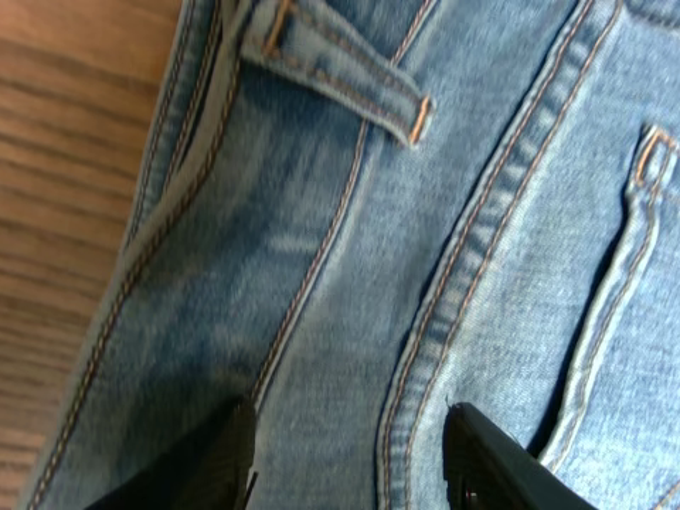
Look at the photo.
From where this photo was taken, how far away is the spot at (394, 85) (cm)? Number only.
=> 12.0
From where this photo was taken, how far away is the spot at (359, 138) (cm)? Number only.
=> 12.2
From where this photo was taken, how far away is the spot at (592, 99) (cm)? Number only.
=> 12.9
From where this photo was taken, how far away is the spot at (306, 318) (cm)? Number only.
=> 12.9
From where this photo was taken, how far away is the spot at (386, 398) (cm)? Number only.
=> 13.8
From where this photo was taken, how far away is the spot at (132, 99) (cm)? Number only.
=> 12.1
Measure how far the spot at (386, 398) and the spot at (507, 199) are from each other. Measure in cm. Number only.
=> 6.9
